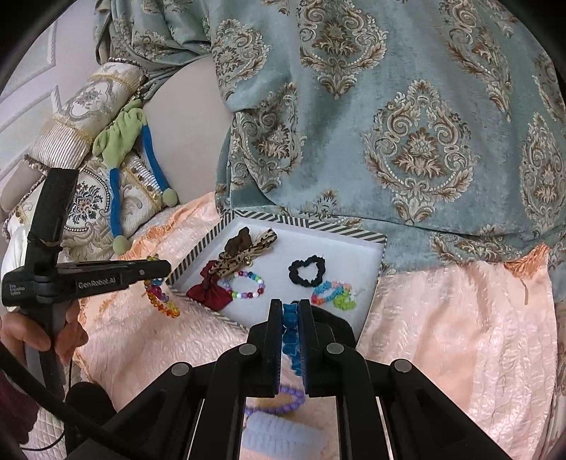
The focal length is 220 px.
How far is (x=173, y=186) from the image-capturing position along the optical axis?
766mm

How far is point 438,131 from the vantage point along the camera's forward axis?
0.260 m

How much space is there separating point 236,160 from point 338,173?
0.754ft

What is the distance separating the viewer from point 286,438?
152mm

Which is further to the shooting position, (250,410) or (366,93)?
(366,93)

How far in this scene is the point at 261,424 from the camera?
168 mm

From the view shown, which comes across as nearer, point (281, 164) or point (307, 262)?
point (307, 262)

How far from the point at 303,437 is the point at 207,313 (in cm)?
23.8

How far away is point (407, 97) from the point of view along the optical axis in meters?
0.267

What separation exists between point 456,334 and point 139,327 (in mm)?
493

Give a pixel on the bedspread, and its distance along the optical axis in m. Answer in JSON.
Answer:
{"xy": [460, 336], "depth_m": 0.207}

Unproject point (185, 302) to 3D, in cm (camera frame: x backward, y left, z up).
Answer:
(-35.5, 17.9, -9.2)

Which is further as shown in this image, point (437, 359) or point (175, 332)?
point (175, 332)

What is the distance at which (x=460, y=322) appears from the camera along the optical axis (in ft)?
0.722

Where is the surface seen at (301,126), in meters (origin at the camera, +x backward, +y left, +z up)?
(-0.359, -0.031, 0.233)

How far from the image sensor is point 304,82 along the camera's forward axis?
0.311m

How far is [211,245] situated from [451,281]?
0.450m

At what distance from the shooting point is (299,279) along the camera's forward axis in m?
0.341
